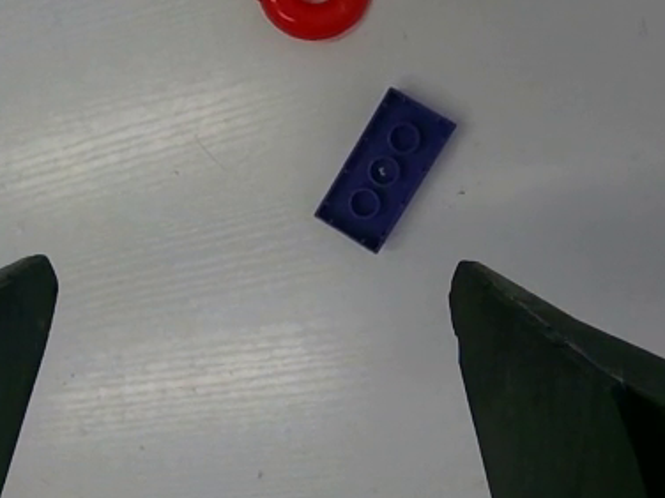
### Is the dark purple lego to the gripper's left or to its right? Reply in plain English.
The dark purple lego? right.

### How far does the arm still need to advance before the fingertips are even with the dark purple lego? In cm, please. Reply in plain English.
12.4 cm ahead.

